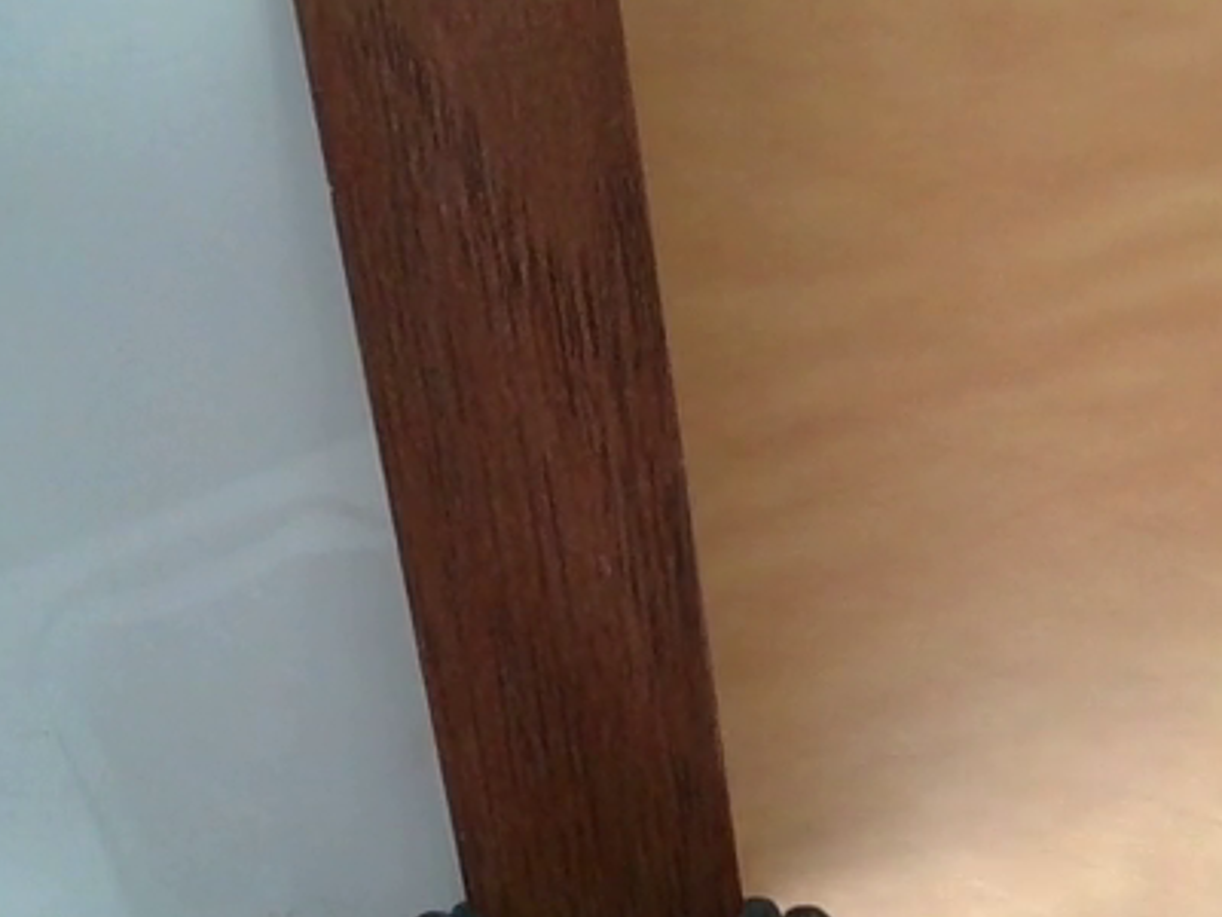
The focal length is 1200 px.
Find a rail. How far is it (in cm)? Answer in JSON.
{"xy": [533, 438], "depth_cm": 8.4}
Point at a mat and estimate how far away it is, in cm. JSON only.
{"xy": [105, 438], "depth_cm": 9.4}
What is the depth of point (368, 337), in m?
0.085
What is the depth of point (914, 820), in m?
0.104
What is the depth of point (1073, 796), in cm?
10.4
